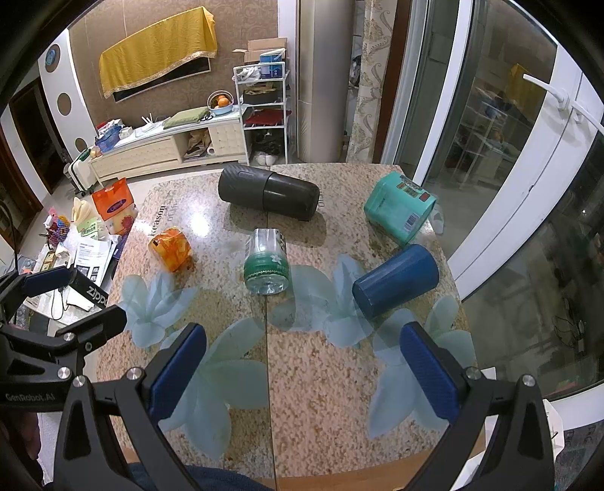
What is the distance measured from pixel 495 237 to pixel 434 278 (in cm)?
47.2

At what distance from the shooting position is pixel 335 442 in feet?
0.740

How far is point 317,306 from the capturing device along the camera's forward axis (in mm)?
333

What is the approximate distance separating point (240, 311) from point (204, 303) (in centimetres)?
6.0

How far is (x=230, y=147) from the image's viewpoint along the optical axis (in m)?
1.600

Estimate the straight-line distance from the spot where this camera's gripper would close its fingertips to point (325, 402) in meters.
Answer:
0.201

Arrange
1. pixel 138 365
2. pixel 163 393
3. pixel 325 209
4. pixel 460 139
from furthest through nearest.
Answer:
pixel 460 139 > pixel 325 209 > pixel 138 365 > pixel 163 393

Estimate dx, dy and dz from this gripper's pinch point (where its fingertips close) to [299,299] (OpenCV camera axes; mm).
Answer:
(-8, 26, 209)

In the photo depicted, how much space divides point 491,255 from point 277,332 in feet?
2.206

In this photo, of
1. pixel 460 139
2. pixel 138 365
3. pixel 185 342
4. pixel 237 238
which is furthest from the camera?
pixel 460 139

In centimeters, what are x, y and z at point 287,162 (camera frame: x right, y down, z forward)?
(-13.0, -73.4, 169.8)

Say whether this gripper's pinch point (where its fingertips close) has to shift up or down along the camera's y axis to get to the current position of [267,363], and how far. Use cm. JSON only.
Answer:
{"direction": "down", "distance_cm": 10.6}

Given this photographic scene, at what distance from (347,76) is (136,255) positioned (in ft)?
5.162

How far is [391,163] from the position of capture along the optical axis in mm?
1526

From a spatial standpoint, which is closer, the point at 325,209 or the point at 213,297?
the point at 213,297

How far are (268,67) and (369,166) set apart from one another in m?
1.162

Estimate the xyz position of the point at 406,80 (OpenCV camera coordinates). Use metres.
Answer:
(0.622, -1.081, 1.004)

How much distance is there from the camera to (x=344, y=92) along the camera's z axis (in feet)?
4.177

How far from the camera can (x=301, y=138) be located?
5.139 ft

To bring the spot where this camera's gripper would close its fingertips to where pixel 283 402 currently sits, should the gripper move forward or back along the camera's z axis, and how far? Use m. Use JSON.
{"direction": "forward", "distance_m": 0.128}

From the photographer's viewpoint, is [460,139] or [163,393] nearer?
[163,393]

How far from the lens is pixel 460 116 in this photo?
2.359 ft

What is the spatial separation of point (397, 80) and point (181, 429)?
1740 mm

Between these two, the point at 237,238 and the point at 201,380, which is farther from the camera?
the point at 237,238

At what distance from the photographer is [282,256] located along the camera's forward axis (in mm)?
316

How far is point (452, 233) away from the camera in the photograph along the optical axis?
53.87 inches

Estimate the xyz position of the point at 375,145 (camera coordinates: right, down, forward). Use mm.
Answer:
(508, -798, 1472)
